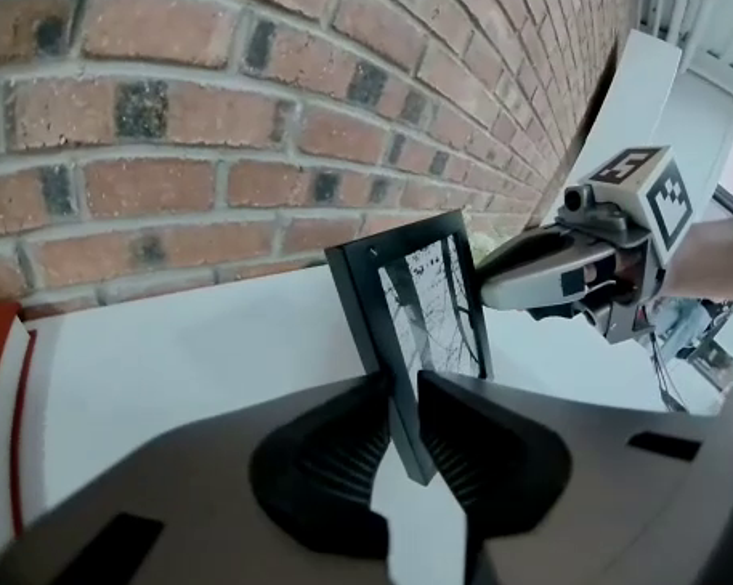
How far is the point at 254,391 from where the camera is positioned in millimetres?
188

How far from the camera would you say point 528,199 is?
0.798 meters

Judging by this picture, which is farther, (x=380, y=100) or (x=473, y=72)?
(x=473, y=72)

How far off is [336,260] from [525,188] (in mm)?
886

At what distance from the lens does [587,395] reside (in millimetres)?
273

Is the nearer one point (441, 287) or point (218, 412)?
point (441, 287)

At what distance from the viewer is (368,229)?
0.347 m

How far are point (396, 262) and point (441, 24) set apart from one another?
30.1 centimetres

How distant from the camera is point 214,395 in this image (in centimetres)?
17.4

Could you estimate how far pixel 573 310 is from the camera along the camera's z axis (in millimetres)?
177

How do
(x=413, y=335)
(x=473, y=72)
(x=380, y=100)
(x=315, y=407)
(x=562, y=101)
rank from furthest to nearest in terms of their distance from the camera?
(x=562, y=101) → (x=473, y=72) → (x=380, y=100) → (x=413, y=335) → (x=315, y=407)

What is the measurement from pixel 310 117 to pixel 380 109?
0.281 feet

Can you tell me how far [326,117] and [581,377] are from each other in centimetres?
50.6

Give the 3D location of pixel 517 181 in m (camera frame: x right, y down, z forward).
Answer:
(0.457, -0.327, 0.596)

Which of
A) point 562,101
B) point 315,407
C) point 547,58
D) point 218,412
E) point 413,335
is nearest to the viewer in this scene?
point 315,407

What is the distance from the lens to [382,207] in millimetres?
333

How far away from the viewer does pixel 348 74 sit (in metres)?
0.173

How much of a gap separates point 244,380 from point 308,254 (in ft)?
0.562

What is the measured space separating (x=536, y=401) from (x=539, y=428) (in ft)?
0.058

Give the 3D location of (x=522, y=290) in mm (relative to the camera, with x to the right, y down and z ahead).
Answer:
(106, 2, 147)

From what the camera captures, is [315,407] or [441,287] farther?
[441,287]

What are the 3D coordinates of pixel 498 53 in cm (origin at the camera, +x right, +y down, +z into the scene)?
(19.7, -36.6, 22.8)

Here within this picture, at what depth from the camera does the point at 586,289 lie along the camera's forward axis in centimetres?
13.1
